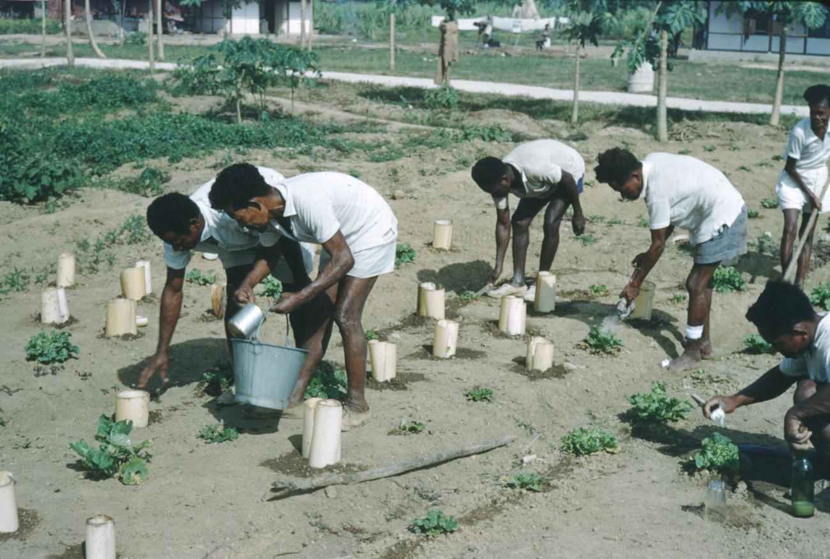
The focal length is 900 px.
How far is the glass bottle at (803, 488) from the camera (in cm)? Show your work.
Opposite edges: (803, 457), (803, 517)
Real span ≈ 29.0 cm
Apparent span = 517 - 457 = 60 px
Distance from the camera = focal length * real span / apparent span = 900 * 29.0 / 60 = 435.0 cm
